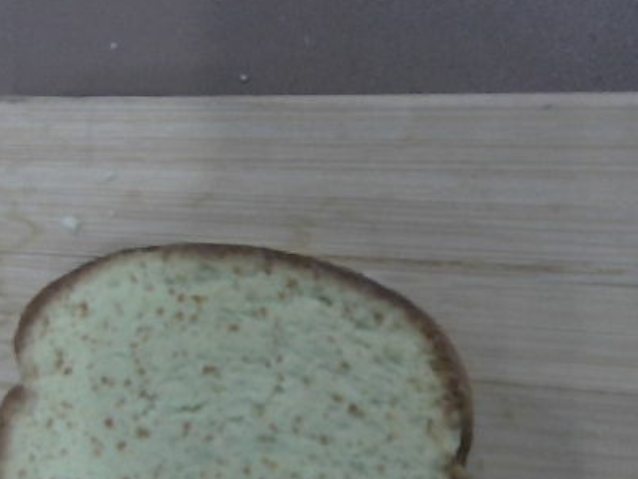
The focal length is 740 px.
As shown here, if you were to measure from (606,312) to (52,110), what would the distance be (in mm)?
144

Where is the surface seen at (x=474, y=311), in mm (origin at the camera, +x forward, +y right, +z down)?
(163, 35, 16)

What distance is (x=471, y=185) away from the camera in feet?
0.545

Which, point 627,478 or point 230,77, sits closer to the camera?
point 627,478

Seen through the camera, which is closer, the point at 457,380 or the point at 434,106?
the point at 457,380

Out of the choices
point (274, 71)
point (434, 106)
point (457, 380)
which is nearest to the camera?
point (457, 380)

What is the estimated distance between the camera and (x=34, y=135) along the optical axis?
0.646ft

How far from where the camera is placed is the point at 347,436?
0.153m

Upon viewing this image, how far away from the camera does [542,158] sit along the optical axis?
16.3 cm

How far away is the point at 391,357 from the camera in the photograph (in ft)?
0.499

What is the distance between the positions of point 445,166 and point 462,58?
35 mm

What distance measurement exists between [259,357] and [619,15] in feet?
0.385

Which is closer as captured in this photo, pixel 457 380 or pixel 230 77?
pixel 457 380

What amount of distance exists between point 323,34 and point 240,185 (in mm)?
49

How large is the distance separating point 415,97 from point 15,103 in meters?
0.105

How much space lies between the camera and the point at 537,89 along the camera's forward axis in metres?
0.181

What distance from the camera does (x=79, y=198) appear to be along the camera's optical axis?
19.1 cm

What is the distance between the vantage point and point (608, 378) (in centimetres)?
15.4

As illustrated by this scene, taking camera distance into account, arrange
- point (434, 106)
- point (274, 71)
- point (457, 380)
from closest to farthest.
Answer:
point (457, 380), point (434, 106), point (274, 71)

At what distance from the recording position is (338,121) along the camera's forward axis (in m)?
0.176

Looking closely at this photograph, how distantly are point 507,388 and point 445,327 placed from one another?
19 mm

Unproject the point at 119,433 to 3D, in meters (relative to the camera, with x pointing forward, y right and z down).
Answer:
(0.168, -0.045, 0.044)

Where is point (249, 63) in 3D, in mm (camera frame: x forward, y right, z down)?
(203, -18, -47)
